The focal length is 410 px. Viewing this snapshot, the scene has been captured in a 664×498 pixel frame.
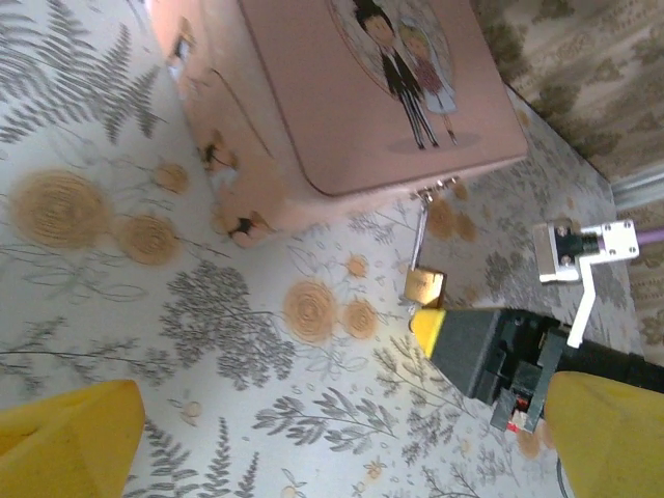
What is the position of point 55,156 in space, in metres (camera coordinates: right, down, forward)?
(-0.137, -0.046, 0.196)

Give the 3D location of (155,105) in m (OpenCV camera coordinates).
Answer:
(-0.106, -0.084, 0.234)

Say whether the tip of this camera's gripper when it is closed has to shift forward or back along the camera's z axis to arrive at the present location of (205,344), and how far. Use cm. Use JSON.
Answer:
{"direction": "forward", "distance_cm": 12.3}

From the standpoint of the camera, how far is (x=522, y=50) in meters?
0.528

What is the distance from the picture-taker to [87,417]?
7.6cm

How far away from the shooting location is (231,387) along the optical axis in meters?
0.219

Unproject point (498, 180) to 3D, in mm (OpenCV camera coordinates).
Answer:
(190, -81, 471)

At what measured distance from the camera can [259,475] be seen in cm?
21.5

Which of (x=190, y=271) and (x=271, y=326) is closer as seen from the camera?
(x=190, y=271)

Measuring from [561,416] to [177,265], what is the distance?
19.0cm

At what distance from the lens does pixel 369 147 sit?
8.26 inches

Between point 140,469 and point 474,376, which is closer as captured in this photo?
point 140,469

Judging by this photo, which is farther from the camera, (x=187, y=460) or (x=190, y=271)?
(x=190, y=271)

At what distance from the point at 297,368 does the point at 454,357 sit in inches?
3.98

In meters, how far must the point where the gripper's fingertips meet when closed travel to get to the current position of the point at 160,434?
0.141

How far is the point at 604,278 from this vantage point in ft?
1.949

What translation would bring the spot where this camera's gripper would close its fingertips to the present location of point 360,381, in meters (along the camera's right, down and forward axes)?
(0.015, 0.055, 0.179)

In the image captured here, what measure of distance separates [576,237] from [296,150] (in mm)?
175

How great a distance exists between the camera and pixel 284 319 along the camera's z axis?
250 mm

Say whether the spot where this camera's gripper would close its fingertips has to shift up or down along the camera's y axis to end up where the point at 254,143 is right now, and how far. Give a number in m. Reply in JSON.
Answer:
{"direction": "up", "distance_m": 0.085}

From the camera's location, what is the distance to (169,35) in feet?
0.764

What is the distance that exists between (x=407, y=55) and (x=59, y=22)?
197mm

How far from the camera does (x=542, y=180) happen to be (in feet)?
1.795

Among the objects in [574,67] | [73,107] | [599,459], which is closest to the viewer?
[599,459]

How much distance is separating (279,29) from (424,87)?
10.7 cm

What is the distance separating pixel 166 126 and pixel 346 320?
0.167 m

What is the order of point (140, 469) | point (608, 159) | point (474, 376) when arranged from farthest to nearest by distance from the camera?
point (608, 159) > point (474, 376) > point (140, 469)
